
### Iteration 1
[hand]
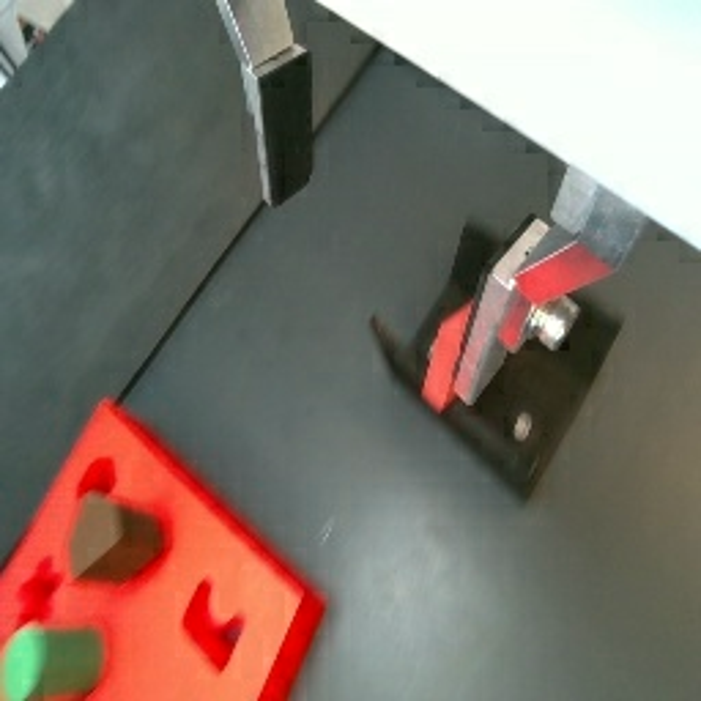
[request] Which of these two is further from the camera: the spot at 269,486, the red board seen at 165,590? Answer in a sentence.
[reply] It would be the spot at 269,486.
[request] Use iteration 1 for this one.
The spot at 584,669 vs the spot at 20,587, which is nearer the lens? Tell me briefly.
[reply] Should be the spot at 584,669.
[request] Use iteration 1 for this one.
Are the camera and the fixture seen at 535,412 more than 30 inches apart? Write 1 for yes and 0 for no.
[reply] 0

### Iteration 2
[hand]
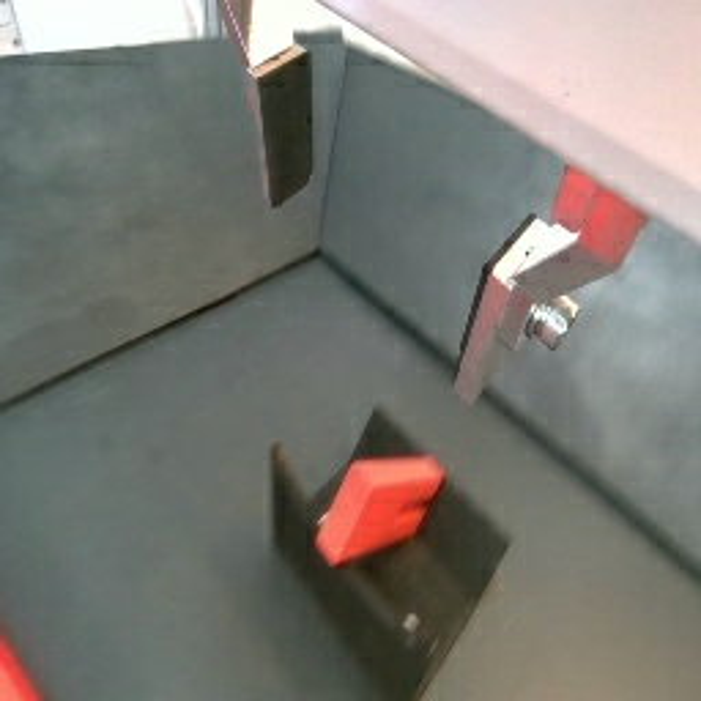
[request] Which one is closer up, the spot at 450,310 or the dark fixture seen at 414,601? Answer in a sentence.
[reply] The dark fixture seen at 414,601 sits closer.
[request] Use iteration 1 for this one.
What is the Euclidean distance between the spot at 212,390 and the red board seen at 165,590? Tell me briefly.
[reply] Roughly 5.6 inches in a straight line.
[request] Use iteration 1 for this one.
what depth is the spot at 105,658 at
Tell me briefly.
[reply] Somewhere near 11.6 inches.
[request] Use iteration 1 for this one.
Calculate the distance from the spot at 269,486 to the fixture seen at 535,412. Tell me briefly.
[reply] 8.2 inches
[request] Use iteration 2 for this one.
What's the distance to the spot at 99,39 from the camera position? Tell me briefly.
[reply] 31.0 inches or so.
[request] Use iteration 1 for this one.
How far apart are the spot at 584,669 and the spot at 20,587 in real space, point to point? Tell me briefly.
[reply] 16.1 inches
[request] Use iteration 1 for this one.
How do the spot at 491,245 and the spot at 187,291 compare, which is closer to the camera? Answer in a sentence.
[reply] It looks like the spot at 491,245 is nearer.
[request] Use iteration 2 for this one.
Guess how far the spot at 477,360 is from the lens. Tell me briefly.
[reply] Estimated at 4.4 inches.
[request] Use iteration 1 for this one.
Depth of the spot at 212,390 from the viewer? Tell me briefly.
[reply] Roughly 15.8 inches from the viewpoint.
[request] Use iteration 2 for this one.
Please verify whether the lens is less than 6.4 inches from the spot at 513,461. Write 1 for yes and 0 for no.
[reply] 0
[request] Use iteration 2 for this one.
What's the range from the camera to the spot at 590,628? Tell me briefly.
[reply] Maybe 11.2 inches.
